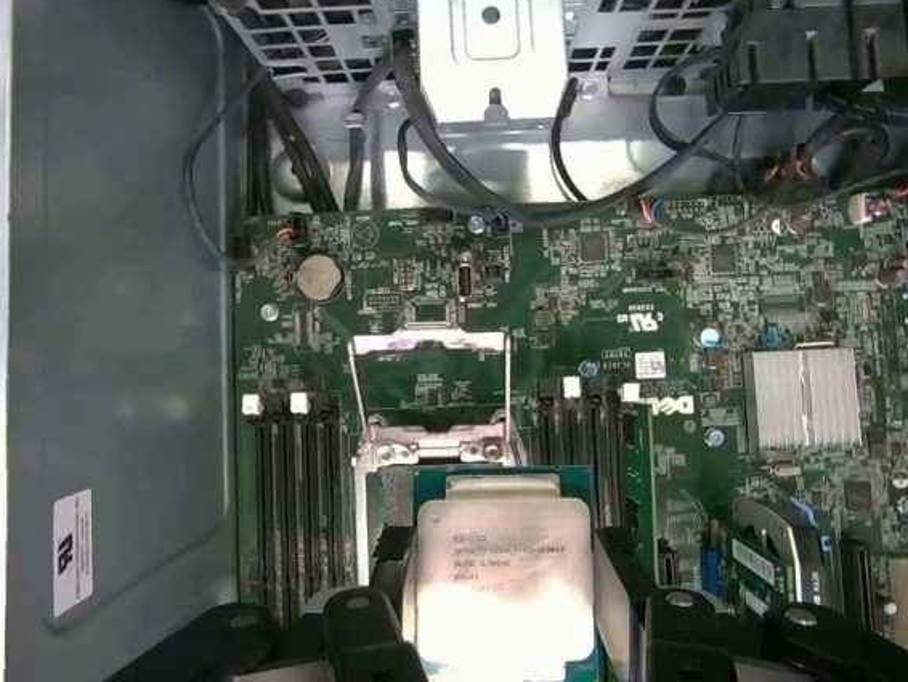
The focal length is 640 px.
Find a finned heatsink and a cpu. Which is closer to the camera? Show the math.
Finned heatsink: at (804, 398), depth ≈ 26.8 cm
Cpu: at (496, 562), depth ≈ 15.5 cm
Comparison: 15.5 < 26.8
Closer: cpu
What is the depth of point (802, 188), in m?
0.279
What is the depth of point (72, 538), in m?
0.173
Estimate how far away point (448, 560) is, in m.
0.155
